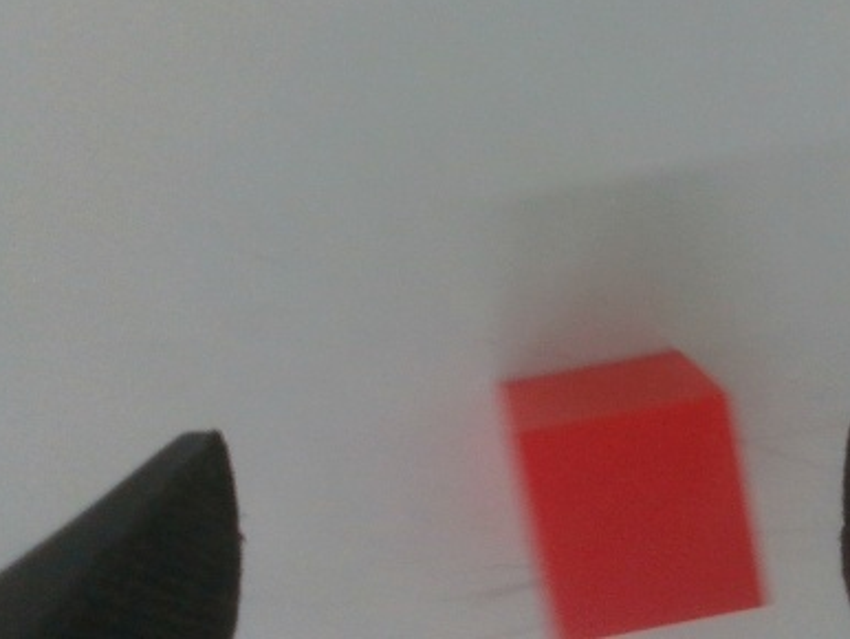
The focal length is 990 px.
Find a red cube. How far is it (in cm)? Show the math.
Location: (635, 488)
Opposite edges: (529, 513), (743, 472)
Apparent span = √((743 − 529)² + (513 − 472)²) = 218 px
Actual span ≈ 4.4 cm
Distance = focal length × actual span / apparent span = 990 × 4.4 / 218 = 20.0 cm
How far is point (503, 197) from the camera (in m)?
0.254
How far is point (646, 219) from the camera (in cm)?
25.8
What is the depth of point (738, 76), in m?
0.257
